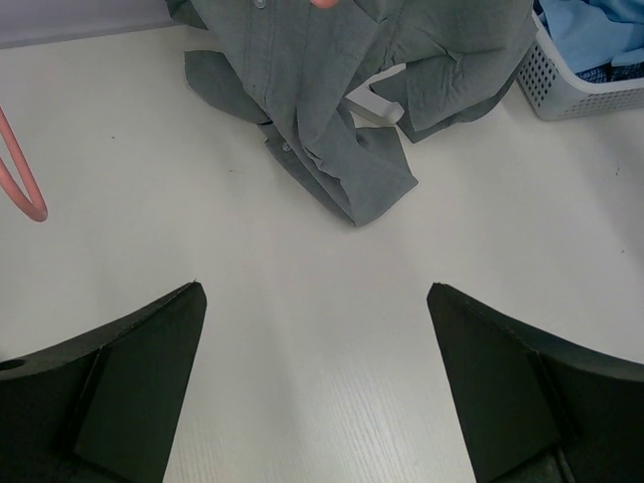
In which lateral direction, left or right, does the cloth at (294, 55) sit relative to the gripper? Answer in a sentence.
The cloth at (294, 55) is positioned to the gripper's left.

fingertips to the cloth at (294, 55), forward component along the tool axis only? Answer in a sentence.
The gripper's remaining advance to be level with the cloth at (294, 55) is 30.9 cm.

